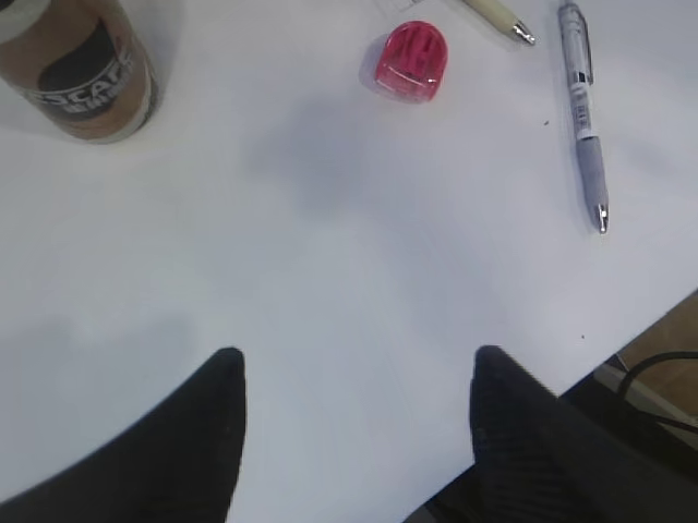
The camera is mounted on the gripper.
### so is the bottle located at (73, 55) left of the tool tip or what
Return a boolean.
True

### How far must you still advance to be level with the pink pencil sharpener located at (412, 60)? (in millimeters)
I'd say 214 millimeters.

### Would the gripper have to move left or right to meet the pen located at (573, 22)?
Right, that's it.

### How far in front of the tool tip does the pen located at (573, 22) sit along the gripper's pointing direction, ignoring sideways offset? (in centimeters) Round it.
24 centimeters along the approach axis.

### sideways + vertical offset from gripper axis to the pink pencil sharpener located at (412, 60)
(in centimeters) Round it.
Shift 3 centimeters right and 6 centimeters up.

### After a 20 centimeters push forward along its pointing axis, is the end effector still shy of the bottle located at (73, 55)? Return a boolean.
False

